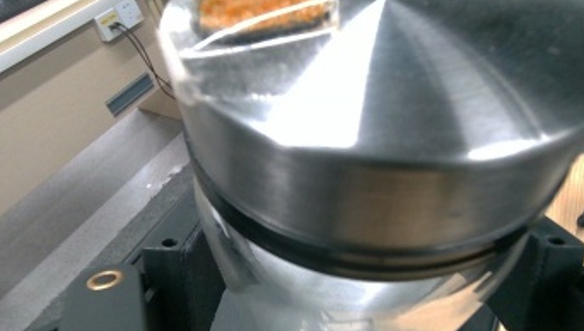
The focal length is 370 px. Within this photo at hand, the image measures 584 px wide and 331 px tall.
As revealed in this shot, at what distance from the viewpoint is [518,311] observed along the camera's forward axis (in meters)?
0.08

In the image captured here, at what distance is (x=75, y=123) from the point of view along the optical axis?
1350 millimetres

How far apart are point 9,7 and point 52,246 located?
83.2 centimetres

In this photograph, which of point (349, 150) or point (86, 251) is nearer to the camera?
point (349, 150)

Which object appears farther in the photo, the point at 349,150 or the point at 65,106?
the point at 65,106

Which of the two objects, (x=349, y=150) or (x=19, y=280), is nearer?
(x=349, y=150)

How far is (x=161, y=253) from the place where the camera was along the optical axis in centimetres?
7.6

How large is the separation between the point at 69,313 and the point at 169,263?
0.062ft

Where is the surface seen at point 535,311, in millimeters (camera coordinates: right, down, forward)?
(53, 32, 77)

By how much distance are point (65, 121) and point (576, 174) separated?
1.45 metres

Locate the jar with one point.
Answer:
[388,147]

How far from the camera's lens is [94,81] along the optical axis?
1.36m

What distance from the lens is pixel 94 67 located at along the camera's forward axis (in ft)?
4.40

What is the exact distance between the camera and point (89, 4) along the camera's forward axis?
1.22 m

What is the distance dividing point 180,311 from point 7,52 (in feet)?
4.38

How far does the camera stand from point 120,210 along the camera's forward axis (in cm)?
149.7

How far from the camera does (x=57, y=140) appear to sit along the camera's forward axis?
1.32 meters

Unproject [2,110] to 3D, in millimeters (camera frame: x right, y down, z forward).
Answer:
(-878, -168, 1159)
